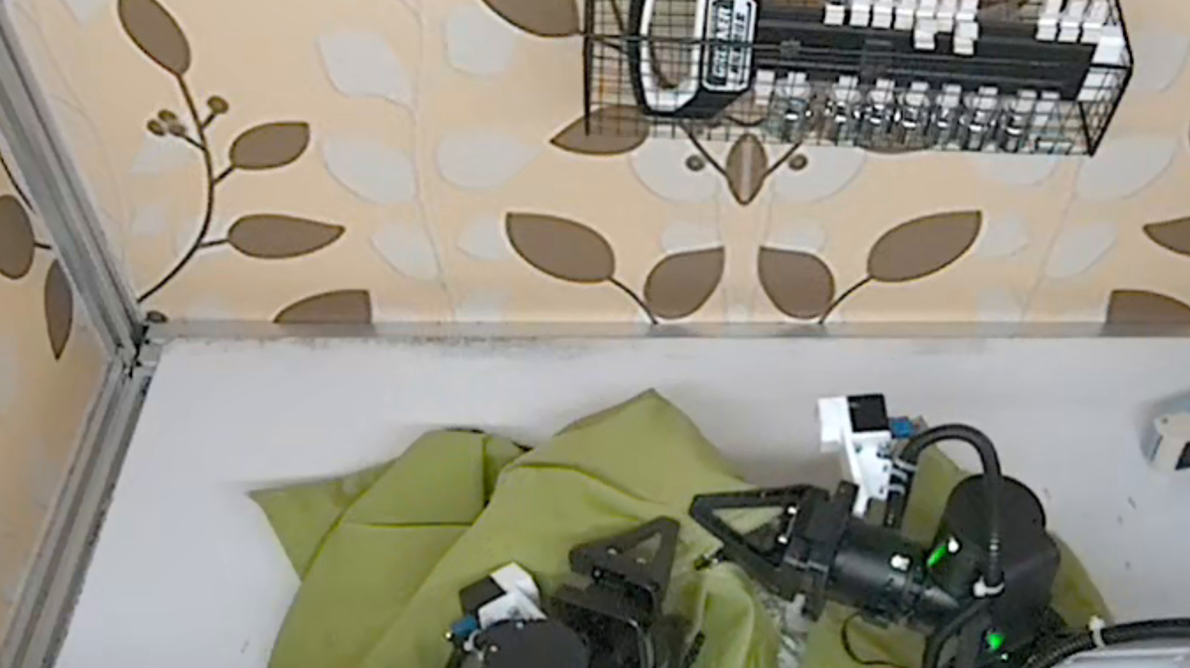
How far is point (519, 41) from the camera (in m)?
1.02
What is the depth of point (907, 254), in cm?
120.0
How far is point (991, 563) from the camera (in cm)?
73.1
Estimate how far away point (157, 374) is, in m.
1.21
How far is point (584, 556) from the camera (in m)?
0.81
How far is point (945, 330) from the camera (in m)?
1.24
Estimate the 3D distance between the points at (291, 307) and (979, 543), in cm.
77.4
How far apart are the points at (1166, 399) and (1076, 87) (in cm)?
40.2
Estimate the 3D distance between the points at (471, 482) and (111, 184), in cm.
43.8
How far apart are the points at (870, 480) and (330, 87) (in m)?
0.56
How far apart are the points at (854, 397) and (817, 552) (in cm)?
13.0
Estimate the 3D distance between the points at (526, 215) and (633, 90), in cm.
30.3
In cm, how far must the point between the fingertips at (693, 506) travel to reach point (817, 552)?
10.7
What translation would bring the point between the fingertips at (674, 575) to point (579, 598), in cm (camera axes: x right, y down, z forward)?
-6.0, 0.6, -9.0
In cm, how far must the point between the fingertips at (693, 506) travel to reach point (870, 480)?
11.7
